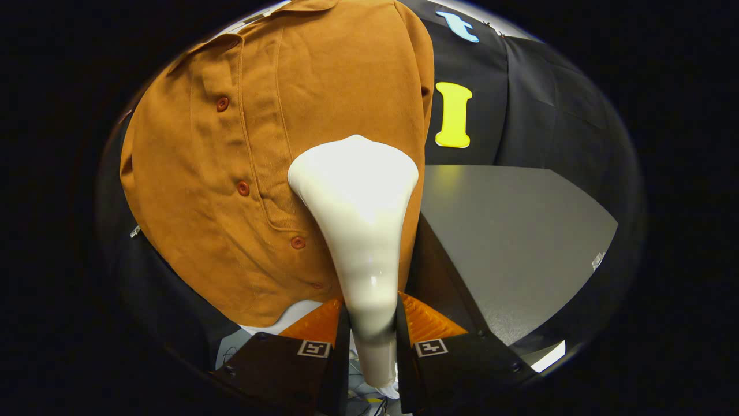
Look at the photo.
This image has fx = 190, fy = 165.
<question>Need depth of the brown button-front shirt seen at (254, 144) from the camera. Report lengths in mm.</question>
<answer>about 124 mm</answer>
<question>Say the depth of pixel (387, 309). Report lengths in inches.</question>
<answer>about 4.3 in</answer>
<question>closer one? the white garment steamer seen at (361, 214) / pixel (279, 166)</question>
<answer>the white garment steamer seen at (361, 214)</answer>
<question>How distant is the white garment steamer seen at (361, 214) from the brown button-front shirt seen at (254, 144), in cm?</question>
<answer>about 11.4 cm</answer>
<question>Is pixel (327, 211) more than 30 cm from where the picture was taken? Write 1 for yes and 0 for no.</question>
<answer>0</answer>
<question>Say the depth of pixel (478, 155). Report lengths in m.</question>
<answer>about 0.735 m</answer>
